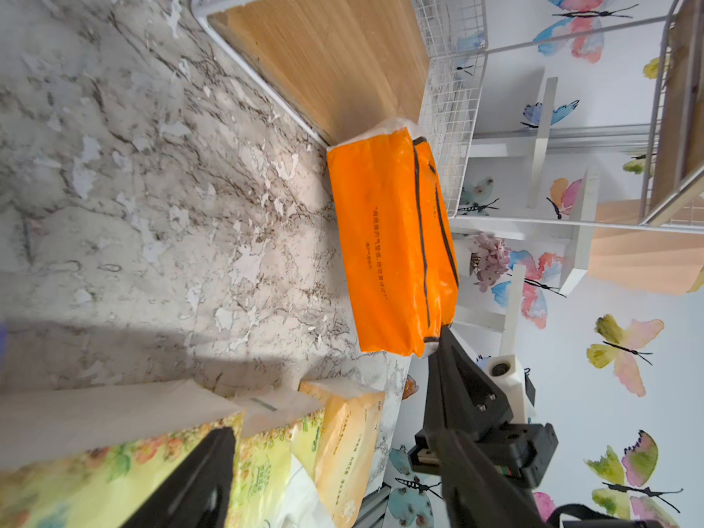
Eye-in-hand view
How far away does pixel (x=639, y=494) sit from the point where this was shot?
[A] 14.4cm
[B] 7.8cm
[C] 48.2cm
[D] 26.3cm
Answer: C
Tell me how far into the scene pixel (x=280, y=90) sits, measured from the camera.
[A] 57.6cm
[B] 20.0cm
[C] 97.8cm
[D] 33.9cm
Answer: B
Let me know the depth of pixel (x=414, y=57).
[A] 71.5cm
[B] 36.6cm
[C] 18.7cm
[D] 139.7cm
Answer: B
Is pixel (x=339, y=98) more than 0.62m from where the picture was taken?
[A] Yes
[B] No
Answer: B
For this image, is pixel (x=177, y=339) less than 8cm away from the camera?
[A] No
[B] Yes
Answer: A
